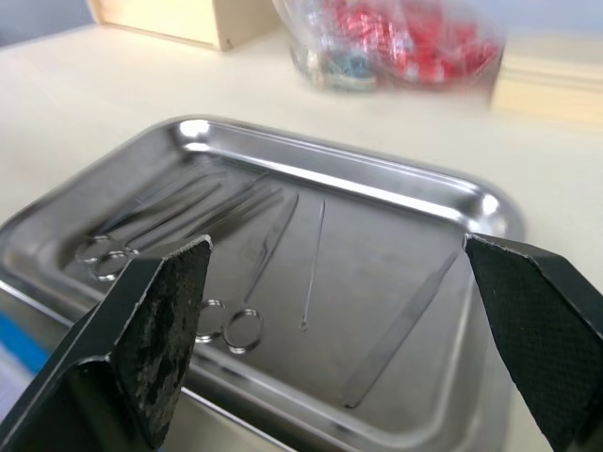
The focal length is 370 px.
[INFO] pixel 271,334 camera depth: 20 cm
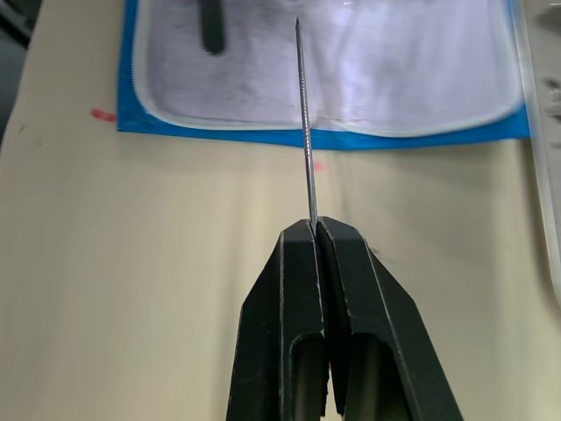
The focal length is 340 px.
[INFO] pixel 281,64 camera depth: 16 cm
